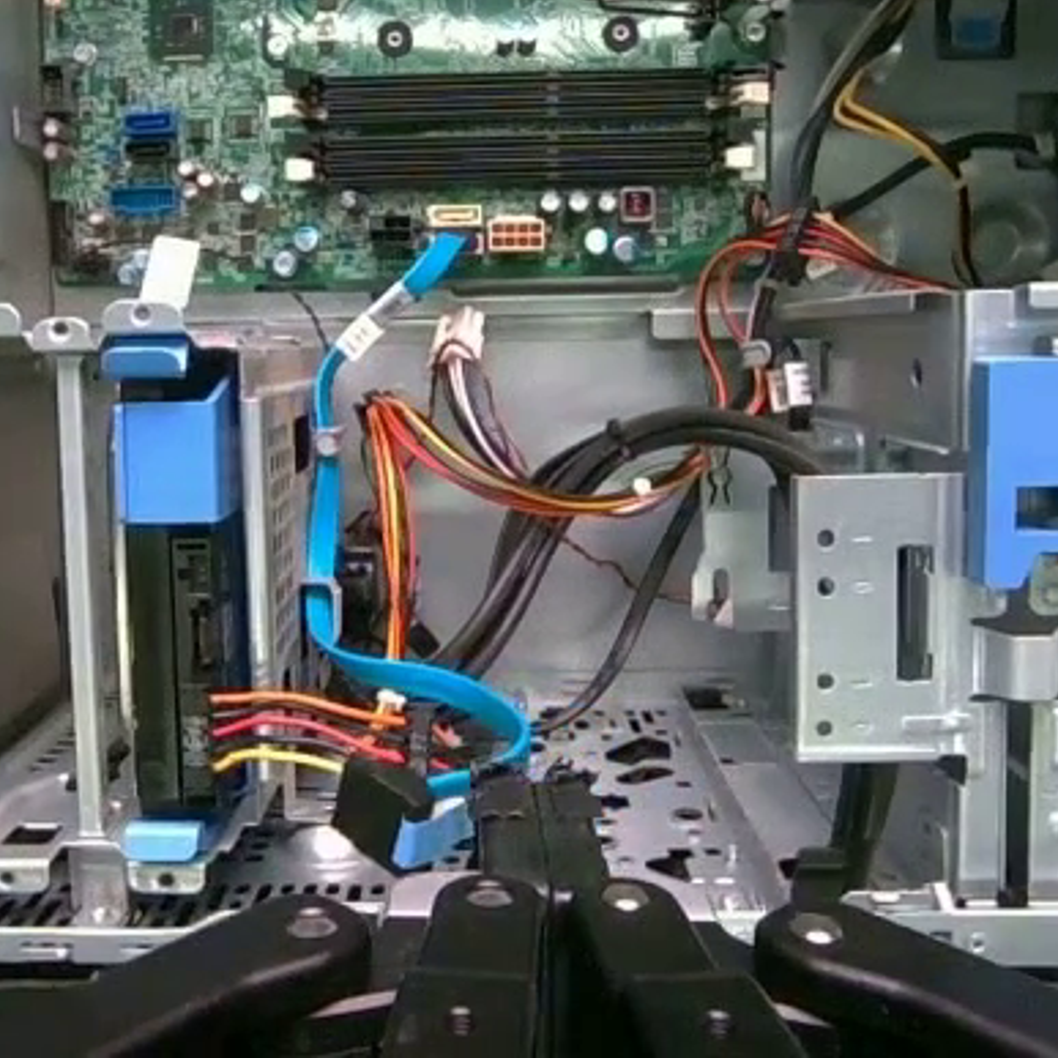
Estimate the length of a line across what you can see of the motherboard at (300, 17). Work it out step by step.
True size ≈ 24.4 cm
Edge pixels: (42, 17), (766, 17)
Apparent size = 766 - 42 = 724 px
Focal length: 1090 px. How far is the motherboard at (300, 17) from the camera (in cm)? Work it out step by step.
Depth = focal length · true size / apparent size = 1090 · 24.4 / 724 = 36.7 cm
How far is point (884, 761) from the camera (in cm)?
22.7
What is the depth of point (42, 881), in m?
0.240
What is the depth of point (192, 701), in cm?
23.1
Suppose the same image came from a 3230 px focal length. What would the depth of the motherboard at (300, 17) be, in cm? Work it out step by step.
Depth = focal length · true size / apparent size = 3230 · 24.4 / 724 = 108.9 cm
